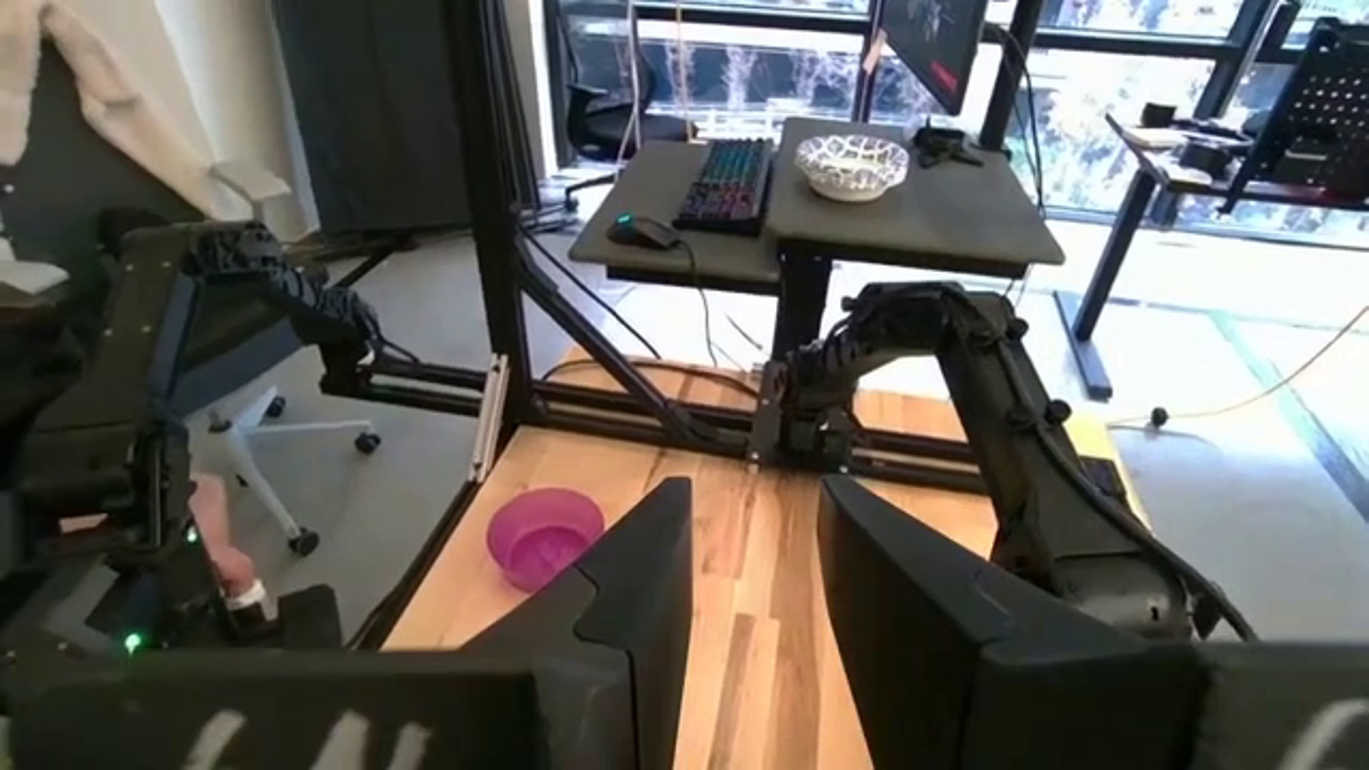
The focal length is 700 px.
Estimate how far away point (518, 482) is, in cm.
83.2
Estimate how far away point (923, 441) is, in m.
0.898
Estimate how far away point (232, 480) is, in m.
1.971
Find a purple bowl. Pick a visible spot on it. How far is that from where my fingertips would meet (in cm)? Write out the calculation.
Where the fingertips would meet: pixel (763, 504), depth ~ 10.9 cm
Purple bowl: pixel (544, 531), depth ~ 76.4 cm
Forward = object depth - fingertip depth = 76.4 - 10.9 = 65.5 cm
Right of the fingertips ~ -17.7 cm
Down from the fingertips ~ 14.2 cm
Distance = sqrt(forward**2 + right**2 + down**2) = sqrt(65.5**2 + (-17.7)**2 + 14.2**2) = 69.3 cm
